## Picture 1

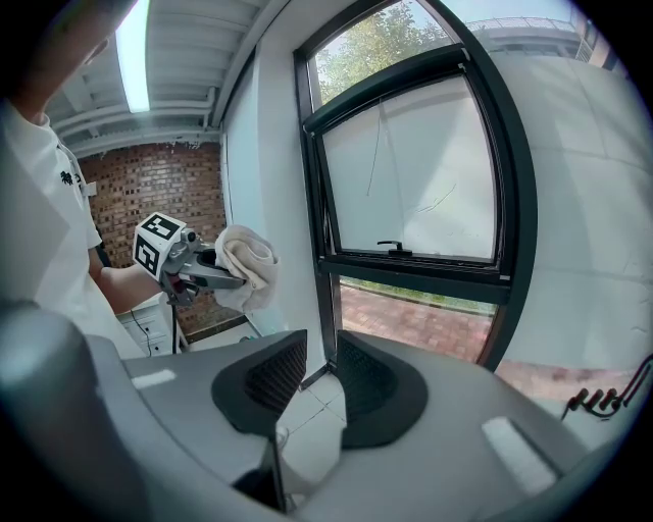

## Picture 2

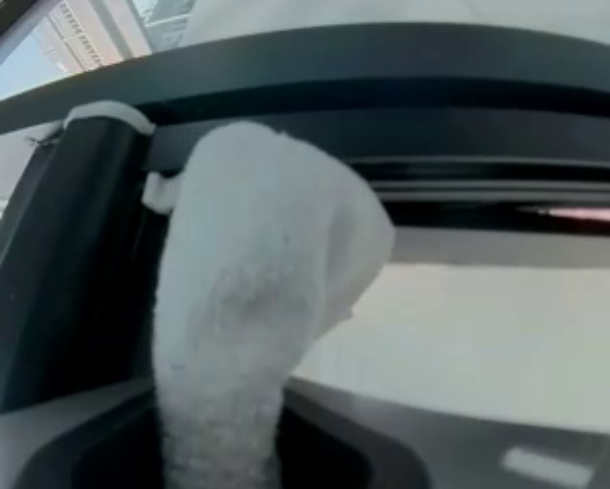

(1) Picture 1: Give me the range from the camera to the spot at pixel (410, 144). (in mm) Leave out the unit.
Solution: 480
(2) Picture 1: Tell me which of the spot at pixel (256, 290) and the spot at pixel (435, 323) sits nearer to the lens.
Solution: spot at pixel (256, 290)
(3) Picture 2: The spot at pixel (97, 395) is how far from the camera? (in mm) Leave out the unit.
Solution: 70
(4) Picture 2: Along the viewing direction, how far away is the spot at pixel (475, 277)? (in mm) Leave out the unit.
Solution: 207
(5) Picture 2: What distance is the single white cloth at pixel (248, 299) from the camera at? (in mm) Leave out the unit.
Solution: 83
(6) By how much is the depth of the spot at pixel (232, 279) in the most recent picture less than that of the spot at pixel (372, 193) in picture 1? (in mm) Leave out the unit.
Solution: 583
